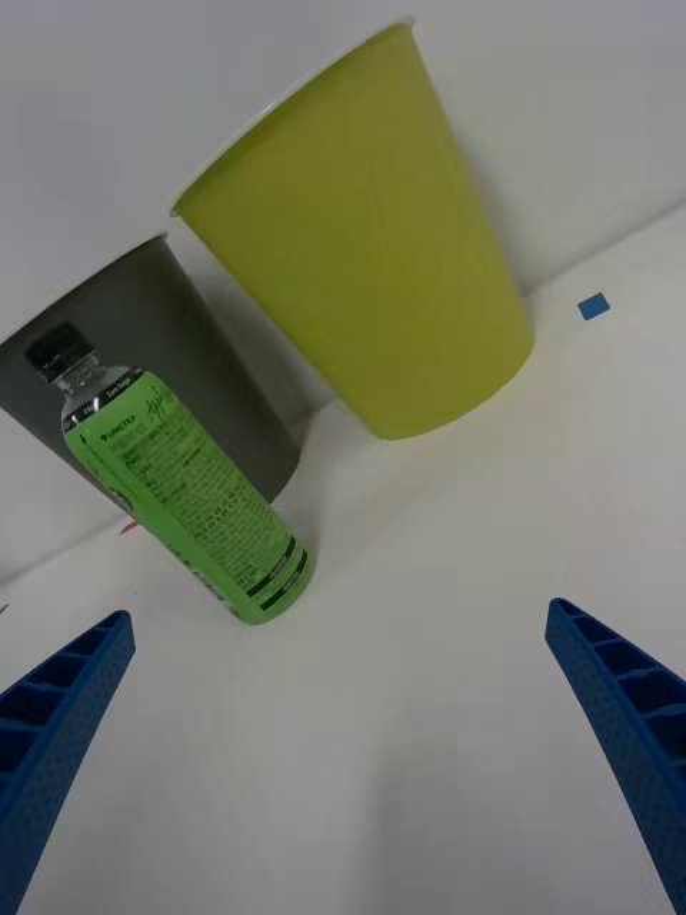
[request] Is the light green bin at pixel (365,235) or is the gray bin at pixel (173,365) the farther one from the camera?
[reply] the gray bin
[request] How far are the green-wrapped plastic bottle at pixel (187,492) and the light green bin at pixel (365,235) from each other? I need it in mm. A rough figure will do. Say it as you would aloud.
[reply] one hundred ninety millimetres
[request] Before I do anything, I need to know how wide the light green bin at pixel (365,235) is. I need it in mm. A rough figure will do. Say it as you would aloud.
[reply] two hundred thirty-five millimetres
